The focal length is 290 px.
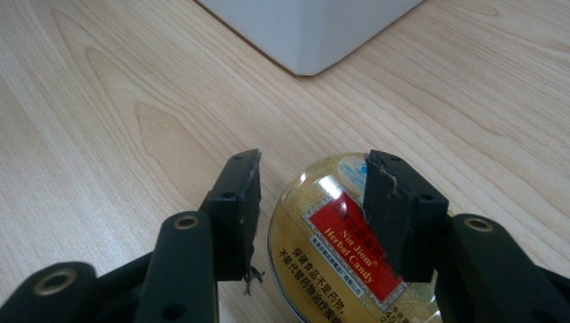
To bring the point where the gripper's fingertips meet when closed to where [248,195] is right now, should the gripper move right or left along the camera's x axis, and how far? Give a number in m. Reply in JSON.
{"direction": "left", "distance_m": 0.019}

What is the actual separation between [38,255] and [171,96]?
9.5 cm

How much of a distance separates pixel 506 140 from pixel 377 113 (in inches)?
2.69

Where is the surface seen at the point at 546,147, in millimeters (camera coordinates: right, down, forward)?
(137, -7, 151)

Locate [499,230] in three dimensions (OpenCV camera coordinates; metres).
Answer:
(0.047, 0.015, 0.064)

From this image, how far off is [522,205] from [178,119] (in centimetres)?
17.5

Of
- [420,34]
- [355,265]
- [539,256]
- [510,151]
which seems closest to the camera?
[355,265]

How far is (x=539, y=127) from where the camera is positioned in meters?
0.157

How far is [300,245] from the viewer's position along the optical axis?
4.03 inches

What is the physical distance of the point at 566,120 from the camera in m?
0.160

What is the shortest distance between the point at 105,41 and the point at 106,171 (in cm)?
9.5

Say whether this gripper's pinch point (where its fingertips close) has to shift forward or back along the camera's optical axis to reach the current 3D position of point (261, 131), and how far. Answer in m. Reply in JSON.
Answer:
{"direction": "forward", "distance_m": 0.041}

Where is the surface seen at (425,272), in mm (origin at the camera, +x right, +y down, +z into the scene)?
(36, 28, 74)

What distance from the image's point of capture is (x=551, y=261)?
124 mm

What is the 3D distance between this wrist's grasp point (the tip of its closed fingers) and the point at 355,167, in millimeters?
21

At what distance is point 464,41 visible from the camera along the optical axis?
188 millimetres

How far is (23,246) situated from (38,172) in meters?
0.036

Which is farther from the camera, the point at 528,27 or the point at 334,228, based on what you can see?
the point at 528,27

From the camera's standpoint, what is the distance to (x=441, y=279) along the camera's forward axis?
69mm

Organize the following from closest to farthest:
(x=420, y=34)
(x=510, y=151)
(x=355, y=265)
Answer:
1. (x=355, y=265)
2. (x=510, y=151)
3. (x=420, y=34)

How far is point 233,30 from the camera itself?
0.190m

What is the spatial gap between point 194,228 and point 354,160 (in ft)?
0.240

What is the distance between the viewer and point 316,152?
0.485 feet

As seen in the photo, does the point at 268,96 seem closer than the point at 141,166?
No

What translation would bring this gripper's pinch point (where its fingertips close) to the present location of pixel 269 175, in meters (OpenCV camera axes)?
(-0.016, 0.000, 0.029)

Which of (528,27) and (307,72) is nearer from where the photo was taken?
(307,72)

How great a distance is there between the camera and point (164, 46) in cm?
18.2
